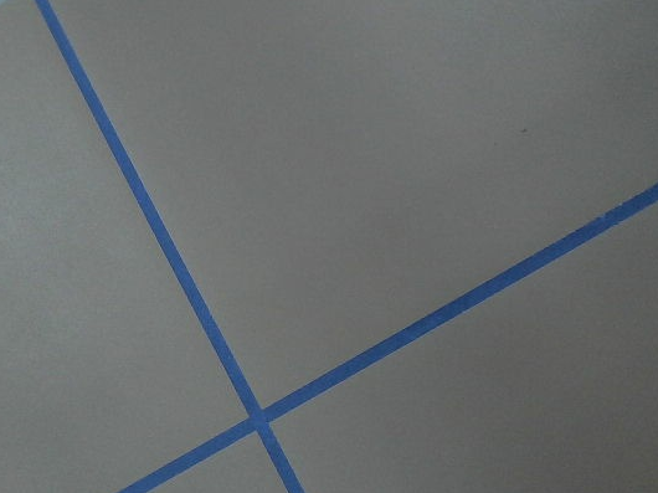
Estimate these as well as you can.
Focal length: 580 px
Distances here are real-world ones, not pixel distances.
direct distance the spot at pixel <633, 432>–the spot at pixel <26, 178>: 18.4 inches
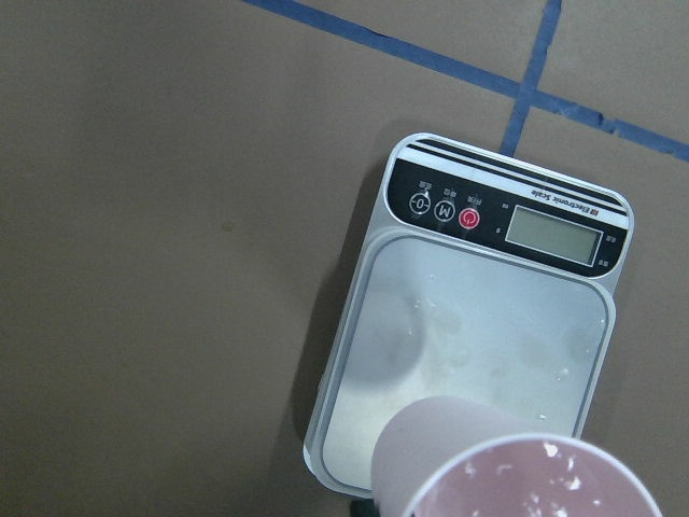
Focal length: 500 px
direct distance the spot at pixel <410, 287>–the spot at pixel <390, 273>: 0.5 inches
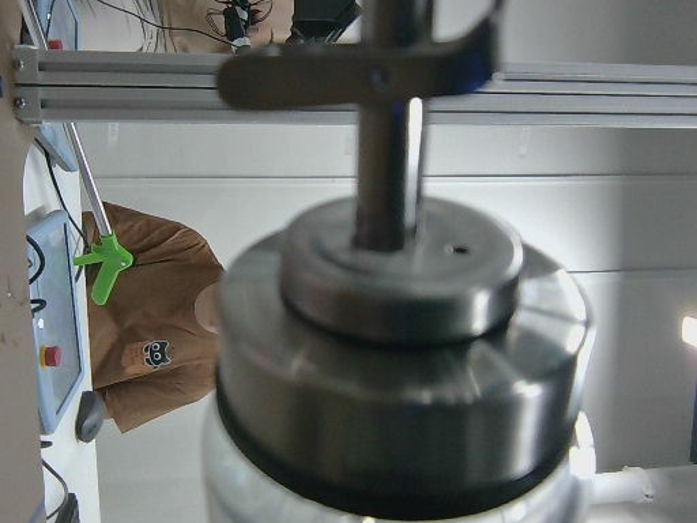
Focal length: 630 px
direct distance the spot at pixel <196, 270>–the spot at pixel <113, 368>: 12.3 inches
